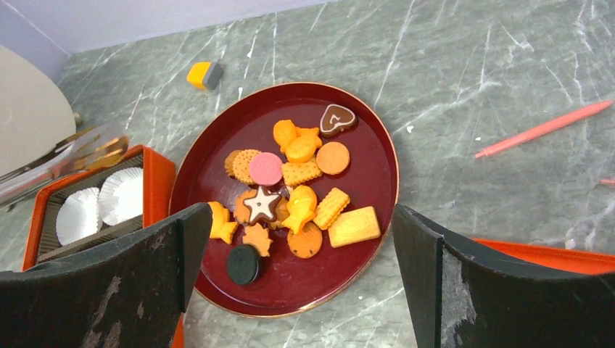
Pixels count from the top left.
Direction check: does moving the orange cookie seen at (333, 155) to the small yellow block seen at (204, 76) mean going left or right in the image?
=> left
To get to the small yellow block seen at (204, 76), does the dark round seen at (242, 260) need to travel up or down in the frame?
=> up
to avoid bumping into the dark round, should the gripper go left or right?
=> right
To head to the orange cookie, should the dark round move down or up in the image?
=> up
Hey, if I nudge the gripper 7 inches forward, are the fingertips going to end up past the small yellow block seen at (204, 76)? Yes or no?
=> no
